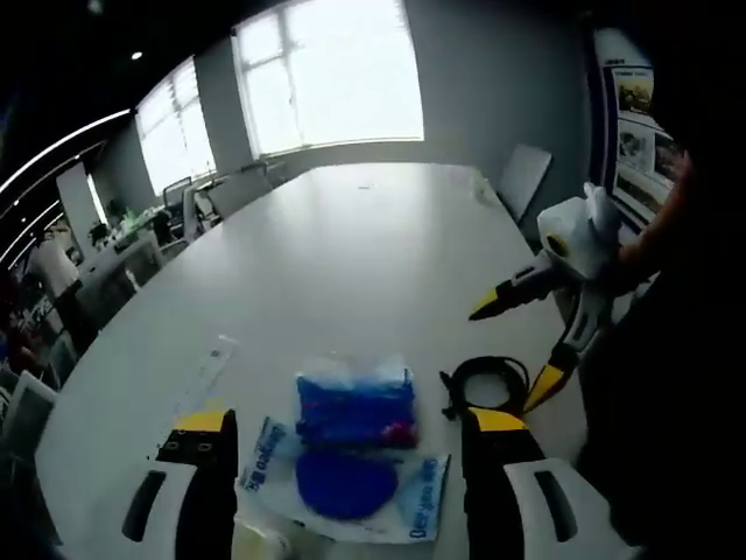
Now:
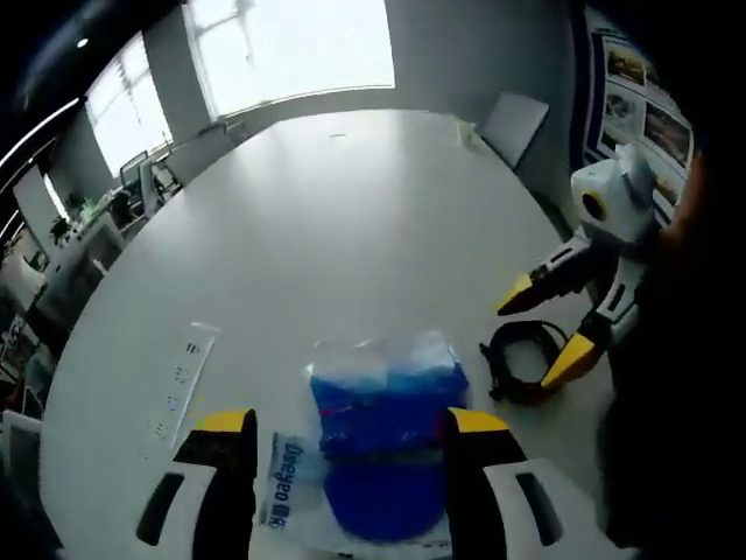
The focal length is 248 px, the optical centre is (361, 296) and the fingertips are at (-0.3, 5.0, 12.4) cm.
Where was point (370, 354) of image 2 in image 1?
[340, 362]
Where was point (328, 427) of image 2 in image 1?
[305, 416]
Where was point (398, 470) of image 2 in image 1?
[354, 461]
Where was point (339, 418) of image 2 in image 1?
[316, 410]
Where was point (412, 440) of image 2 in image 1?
[366, 435]
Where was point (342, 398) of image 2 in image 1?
[320, 395]
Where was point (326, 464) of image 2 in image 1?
[302, 447]
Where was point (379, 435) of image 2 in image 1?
[342, 427]
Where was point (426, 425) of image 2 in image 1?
[378, 424]
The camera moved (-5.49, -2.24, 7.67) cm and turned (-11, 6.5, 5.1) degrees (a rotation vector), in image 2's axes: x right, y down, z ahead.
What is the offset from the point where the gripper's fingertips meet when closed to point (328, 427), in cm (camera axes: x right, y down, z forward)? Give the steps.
Same point in image 1: (305, 416)
Lens distortion: large, but it has little effect on this depth
Corrected for the turn = (305, 416) rotated by (11, -6.5, -5.1) degrees = (288, 370)
Disparity in y = 370 - 427 = -57 px
Pixels from centre = 370 - 296 = 74 px
Depth = (focal length * move down - pixels from centre * move ahead) / disparity = (248 * (-2.24) - 74 * 7.67) / (-57) = (-555.52 - 567.58) / (-57) = -1123.1 / (-57) = 19.7 cm
Right of the camera: about -2.9 cm
Down from the camera: about 11.7 cm
Offset = (right, down, depth) - fingertips = (-2.9, 11.7, 19.7) - (-0.3, 5.0, 12.4) = (-2.6, 6.7, 7.3) cm
Would closing now pinch that exact spot? no
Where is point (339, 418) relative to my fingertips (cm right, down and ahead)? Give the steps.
Same point in image 1: (316, 410)
Lens distortion: small
Corrected for the turn = (316, 410) rotated by (11, -6.5, -5.1) degrees = (298, 363)
Disparity in y = 363 - 418 = -55 px
Pixels from centre = 363 - 296 = 67 px
Depth = (focal length * move down - pixels from centre * move ahead) / disparity = (248 * (-2.24) - 67 * 7.67) / (-55) = (-555.52 - 513.89) / (-55) = -1069.41 / (-55) = 19.4 cm
Right of the camera: about -1.9 cm
Down from the camera: about 10.4 cm
Offset = (right, down, depth) - fingertips = (-1.9, 10.4, 19.4) - (-0.3, 5.0, 12.4) = (-1.6, 5.4, 7.0) cm
Would closing now pinch that exact spot? no
